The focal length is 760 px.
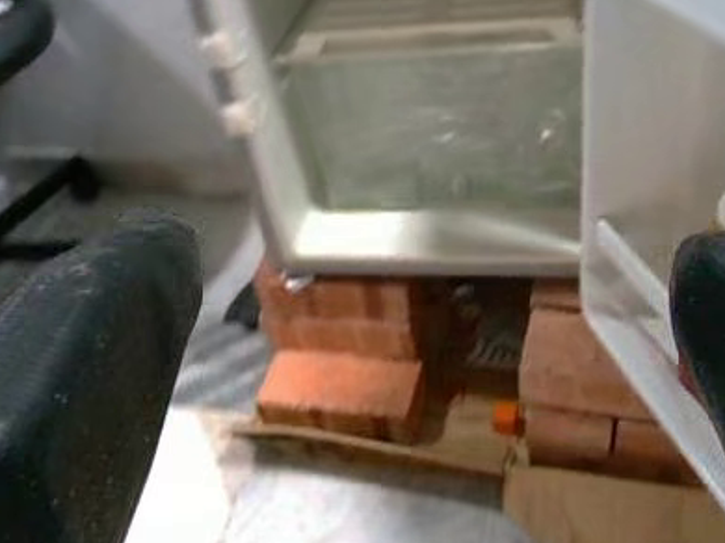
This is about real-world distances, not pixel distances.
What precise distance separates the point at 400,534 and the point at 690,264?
0.836 meters

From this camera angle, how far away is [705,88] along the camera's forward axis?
0.516 metres

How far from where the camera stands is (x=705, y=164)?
21.81 inches

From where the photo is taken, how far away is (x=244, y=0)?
0.753m

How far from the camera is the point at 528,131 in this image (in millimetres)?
818

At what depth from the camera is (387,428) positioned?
938 mm

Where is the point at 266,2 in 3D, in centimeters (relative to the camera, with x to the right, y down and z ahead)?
(-10.3, -28.9, 79.8)

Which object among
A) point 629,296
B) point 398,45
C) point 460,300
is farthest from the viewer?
point 460,300

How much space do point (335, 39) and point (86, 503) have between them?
778 mm

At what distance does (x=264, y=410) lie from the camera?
0.983 meters

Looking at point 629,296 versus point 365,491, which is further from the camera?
point 365,491

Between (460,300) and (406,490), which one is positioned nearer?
(406,490)

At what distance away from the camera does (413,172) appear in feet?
2.917

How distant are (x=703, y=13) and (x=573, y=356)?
44.3 centimetres

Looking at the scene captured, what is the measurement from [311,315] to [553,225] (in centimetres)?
32.3

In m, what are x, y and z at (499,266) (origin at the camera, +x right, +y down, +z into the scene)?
(0.153, -0.005, 0.846)

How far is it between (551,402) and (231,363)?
48.4 cm

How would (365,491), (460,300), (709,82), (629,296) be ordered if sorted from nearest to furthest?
(709,82), (629,296), (365,491), (460,300)

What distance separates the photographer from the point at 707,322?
0.297 feet

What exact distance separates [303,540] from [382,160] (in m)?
0.447

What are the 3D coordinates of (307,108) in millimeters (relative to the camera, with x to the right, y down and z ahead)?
(-63, -187, 862)

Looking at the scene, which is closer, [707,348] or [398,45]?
[707,348]

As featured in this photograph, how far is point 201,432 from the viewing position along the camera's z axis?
1025 mm
